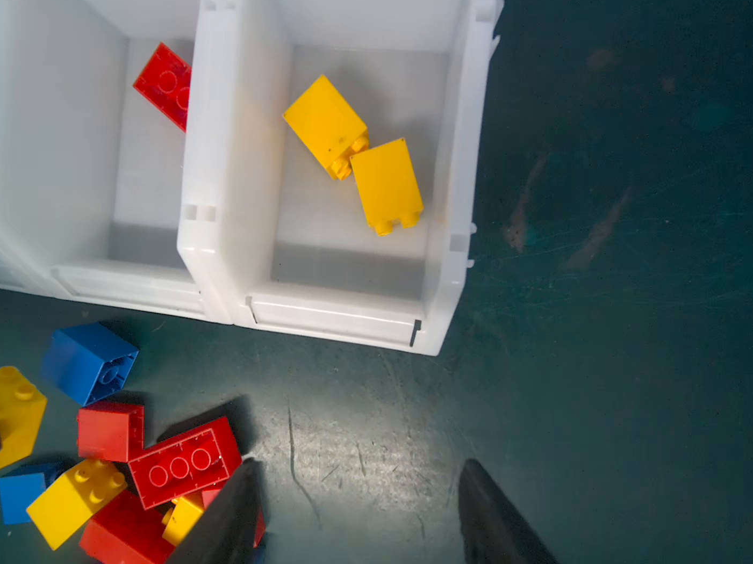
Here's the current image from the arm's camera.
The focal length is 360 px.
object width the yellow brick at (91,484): 0.031 m.
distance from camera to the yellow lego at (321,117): 0.204 m.
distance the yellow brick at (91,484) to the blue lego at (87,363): 0.079 m.
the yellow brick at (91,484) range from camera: 0.242 m.
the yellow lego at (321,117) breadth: 0.042 m.
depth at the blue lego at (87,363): 0.231 m.
